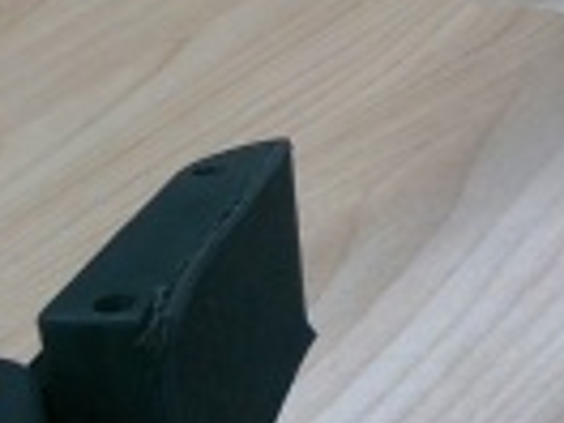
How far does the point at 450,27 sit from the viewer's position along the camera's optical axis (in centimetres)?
28.1

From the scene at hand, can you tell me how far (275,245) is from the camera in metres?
0.102

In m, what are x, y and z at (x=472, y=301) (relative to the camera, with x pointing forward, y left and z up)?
(0.218, -0.045, -0.021)

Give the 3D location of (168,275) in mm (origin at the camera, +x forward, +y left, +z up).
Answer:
(82, 9, -5)

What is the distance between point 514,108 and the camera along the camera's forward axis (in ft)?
0.829

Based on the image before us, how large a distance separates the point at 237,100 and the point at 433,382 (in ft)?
0.378

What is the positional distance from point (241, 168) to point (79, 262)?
16.8 centimetres

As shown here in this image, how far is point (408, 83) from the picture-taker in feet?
0.889

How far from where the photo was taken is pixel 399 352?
0.710ft

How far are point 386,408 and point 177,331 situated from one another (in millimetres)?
138

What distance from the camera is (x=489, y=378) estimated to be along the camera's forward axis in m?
0.205

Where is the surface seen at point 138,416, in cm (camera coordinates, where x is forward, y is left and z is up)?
(7.8, 1.1, -1.6)

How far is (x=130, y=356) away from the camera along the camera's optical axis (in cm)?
7.7

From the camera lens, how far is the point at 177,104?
0.959ft

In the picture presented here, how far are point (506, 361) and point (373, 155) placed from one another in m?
0.075

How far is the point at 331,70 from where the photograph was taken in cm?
28.3

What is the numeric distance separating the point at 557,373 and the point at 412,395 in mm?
33

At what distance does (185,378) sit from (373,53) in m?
0.216
